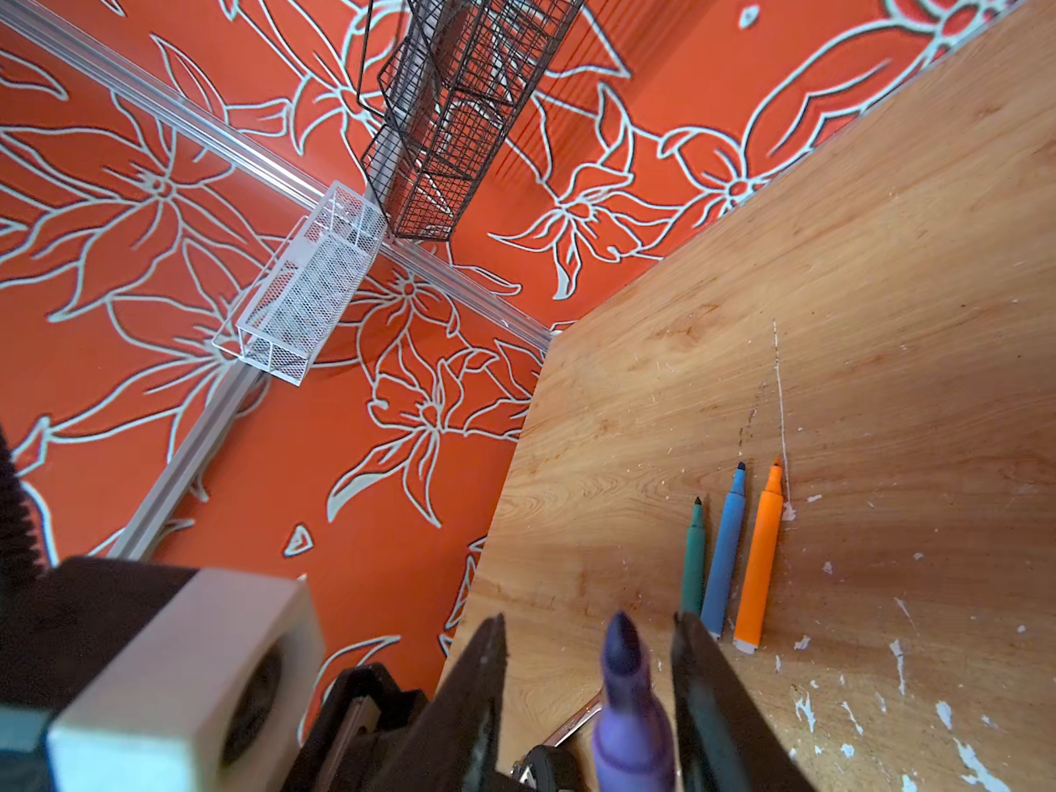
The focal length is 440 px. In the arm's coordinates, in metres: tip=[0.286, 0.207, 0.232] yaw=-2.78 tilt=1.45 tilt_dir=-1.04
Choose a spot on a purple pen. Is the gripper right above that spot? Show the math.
Purple pen: pixel (629, 721)
Going straight down, the gripper lands at: (1029, 787)
Offset right in the picture ~ 0.013 m (as if seen from straight overhead; perspective puts the point's pixel left of the landing spot)
Offset up in the picture ~ -0.018 m (as if seen from straight overhead; perspective puts the point's pixel above the landing spot)
Picture right, in the arm's axes = (cos(yaw), sin(yaw)) = (cos(-2.78), sin(-2.78)) = (-0.935, -0.354)
Picture up, in the arm's axes = (-sin(yaw), cos(yaw)) = (0.354, -0.935)
Move = offset right * picture right + offset up * picture up = 0.013 * (-0.935, -0.354) + (-0.018) * (0.354, -0.935) = (-0.019, 0.012) m
Target = tip + move = (0.286, 0.207) + (-0.019, 0.012) = (0.267, 0.219) m
Distance to move = sqrt((-0.019)**2 + 0.012**2) = 0.022 m
Lined up (within 0.02 m)? 0.022 >= 0.02, so no
